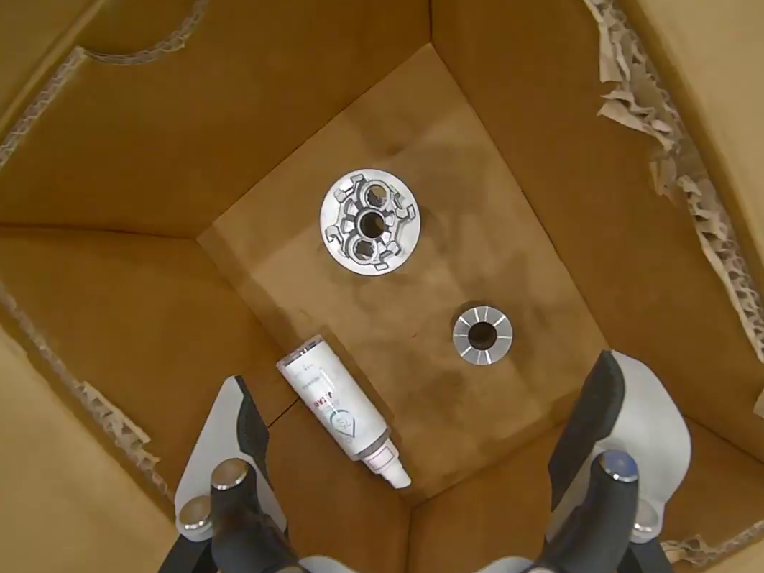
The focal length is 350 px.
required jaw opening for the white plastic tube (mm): 37
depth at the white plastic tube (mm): 256
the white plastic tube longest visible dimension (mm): 138
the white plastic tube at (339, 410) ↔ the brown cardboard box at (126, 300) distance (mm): 142
